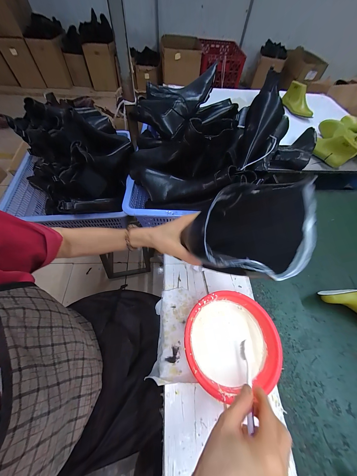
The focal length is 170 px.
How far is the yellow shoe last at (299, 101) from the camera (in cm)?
95.5
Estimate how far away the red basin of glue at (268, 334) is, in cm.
37.1
